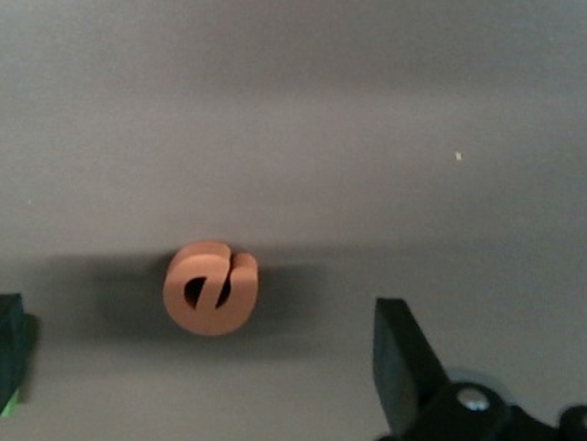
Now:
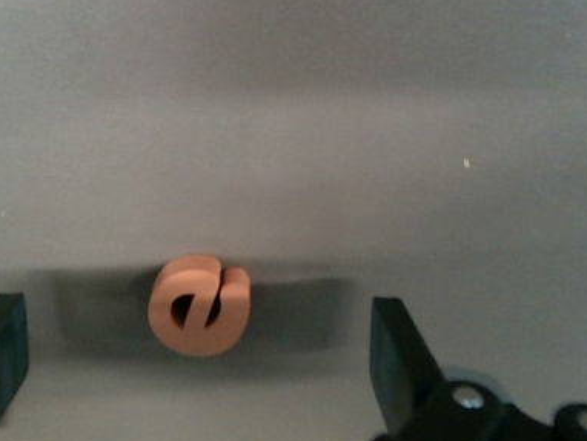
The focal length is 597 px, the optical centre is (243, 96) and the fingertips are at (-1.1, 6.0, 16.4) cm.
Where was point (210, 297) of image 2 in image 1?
[221, 280]
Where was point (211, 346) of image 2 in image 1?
[222, 325]
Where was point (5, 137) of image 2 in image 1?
[32, 131]
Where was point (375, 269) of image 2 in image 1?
[374, 254]
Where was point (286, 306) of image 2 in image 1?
[292, 288]
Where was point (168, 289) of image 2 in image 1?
[181, 273]
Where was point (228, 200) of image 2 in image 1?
[237, 190]
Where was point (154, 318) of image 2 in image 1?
[168, 300]
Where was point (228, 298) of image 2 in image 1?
[237, 281]
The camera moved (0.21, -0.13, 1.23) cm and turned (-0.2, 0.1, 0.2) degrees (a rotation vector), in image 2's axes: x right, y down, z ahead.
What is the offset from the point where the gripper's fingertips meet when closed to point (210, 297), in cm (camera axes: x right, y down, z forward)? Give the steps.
Same point in image 1: (221, 280)
Lens distortion: small
With the camera's turn undone = (221, 280) rotated by (0.2, -0.1, -0.2) degrees = (221, 278)
Disparity in y = 278 - 297 = -19 px
Pixels from centre = 278 - 96 = 182 px
Depth = (focal length * move down - pixels from centre * move ahead) / disparity = (597 * (-0.13) - 182 * 1.23) / (-19) = (-77.61 - 223.86) / (-19) = -301.47 / (-19) = 15.9 cm
Right of the camera = (x - centre x) * depth / focal length = (210 - 243) * 15.9 / 597 = -0.9 cm
Down from the camera = (y - centre y) * depth / focal length = (297 - 96) * 15.9 / 597 = 5.4 cm
Offset = (right, down, depth) - fingertips = (-0.9, 5.4, 15.9) - (-1.1, 6.0, 16.4) = (0.2, -0.6, -0.5) cm
Would the fingertips close on that exact spot? yes
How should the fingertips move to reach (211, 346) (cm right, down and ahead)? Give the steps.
Same point in image 1: (222, 325)
Lens distortion: small
With the camera's turn undone = (222, 325) rotated by (0.2, -0.1, -0.2) degrees = (222, 323)
Disparity in y = 323 - 346 = -23 px
Pixels from centre = 323 - 96 = 227 px
Depth = (focal length * move down - pixels from centre * move ahead) / disparity = (597 * (-0.13) - 227 * 1.23) / (-23) = (-77.61 - 279.21) / (-23) = -356.82 / (-23) = 15.5 cm
Right of the camera = (x - centre x) * depth / focal length = (211 - 243) * 15.5 / 597 = -0.8 cm
Down from the camera = (y - centre y) * depth / focal length = (346 - 96) * 15.5 / 597 = 6.5 cm
Offset = (right, down, depth) - fingertips = (-0.8, 6.5, 15.5) - (-1.1, 6.0, 16.4) = (0.3, 0.5, -0.9) cm
Would the fingertips close on that exact spot? yes
